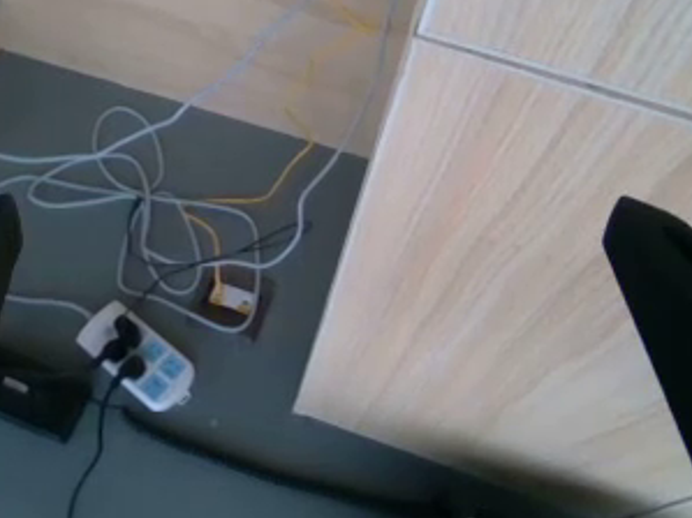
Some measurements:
Quick one: depth of pixel (102, 151)? Round it. Answer in a sentence. Answer: Pixel (102, 151) sits about 113 cm away.
How far back from the lens is pixel (498, 213)? Round it. Tell me briefly. Answer: Somewhere near 52 cm.
What distance separates pixel (102, 151) from pixel (568, 463)? Round it. Tell me briefly. Answer: Roughly 76 cm in a straight line.
What distance is there between pixel (225, 269) and pixel (584, 151)? Round it. Tell me briefly. Answer: About 70 cm.
How far off is pixel (225, 269) from whoever took this picture? Round it. Answer in a sentence. Answer: It's about 108 cm away.
How far off is pixel (584, 151) from whoever took this picture? Round it. Answer in a sentence. Answer: I'd say 45 cm.
Figure out whether pixel (59, 19) or pixel (568, 463) is nearer the camera. Answer in a sentence. Answer: Pixel (568, 463) is nearer the lens.
From the camera's point of view, is pixel (561, 352) more than 100 cm away? (Y/N) Answer: N.
